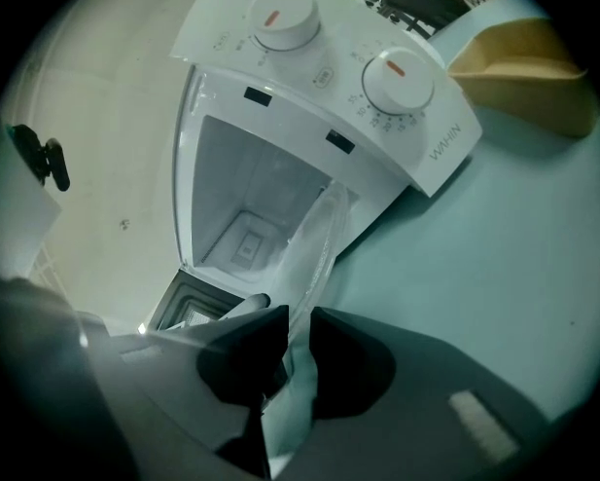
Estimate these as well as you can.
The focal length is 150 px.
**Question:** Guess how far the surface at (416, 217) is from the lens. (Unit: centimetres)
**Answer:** It's about 11.8 centimetres away.

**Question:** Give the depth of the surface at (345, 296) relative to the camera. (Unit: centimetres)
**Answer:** 16.8 centimetres, roughly.

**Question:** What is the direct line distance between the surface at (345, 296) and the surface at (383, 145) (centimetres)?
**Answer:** Somewhere around 15.8 centimetres.

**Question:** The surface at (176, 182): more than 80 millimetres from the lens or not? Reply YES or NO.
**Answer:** YES

